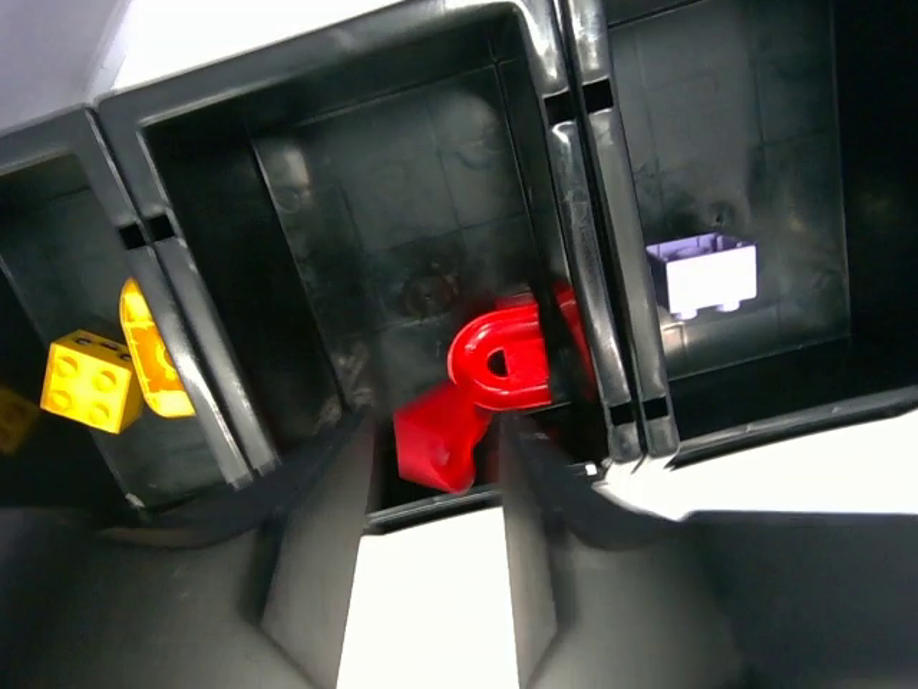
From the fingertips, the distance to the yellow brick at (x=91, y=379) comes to 16.6 centimeters.
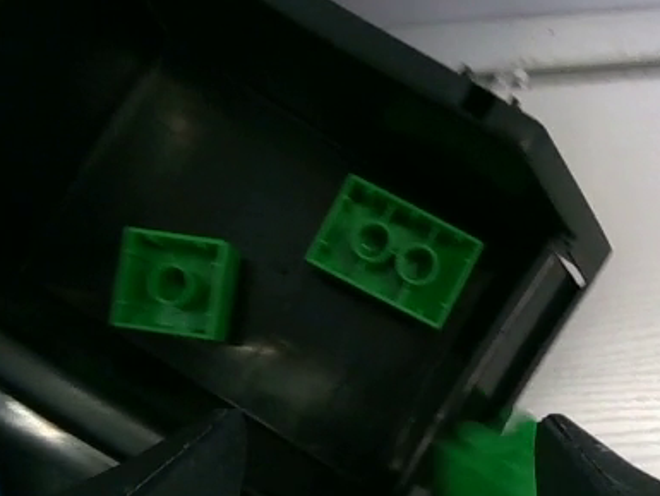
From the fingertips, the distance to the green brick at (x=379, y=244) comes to 8.2 centimeters.
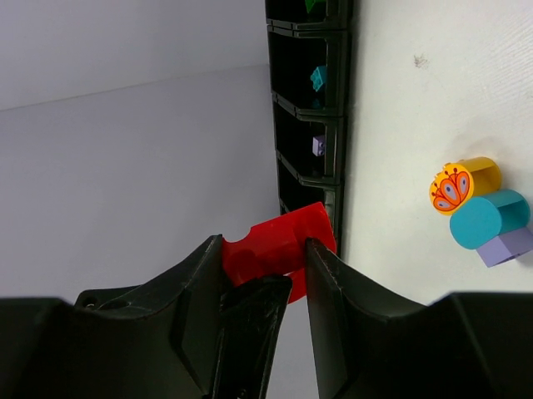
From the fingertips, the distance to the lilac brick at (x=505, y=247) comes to 23.6 centimeters.
